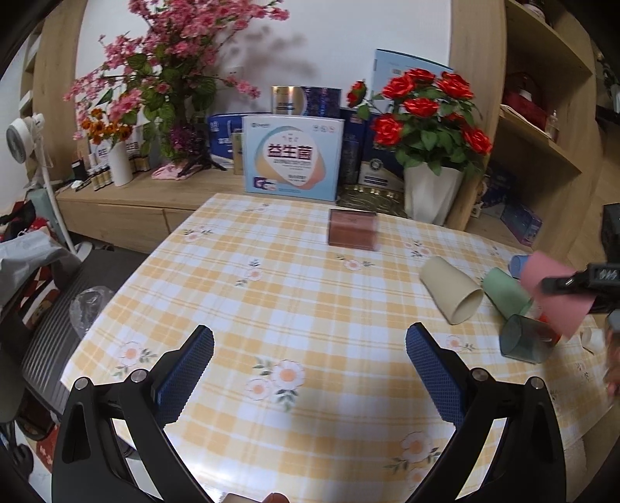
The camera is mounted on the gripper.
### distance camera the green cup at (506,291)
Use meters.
0.308 meters.

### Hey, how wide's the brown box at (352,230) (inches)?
3.5 inches.

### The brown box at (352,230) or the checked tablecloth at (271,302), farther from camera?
The brown box.

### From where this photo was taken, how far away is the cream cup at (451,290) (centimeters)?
30.1 centimeters.

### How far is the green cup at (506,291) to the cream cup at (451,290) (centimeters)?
13.9 centimeters.

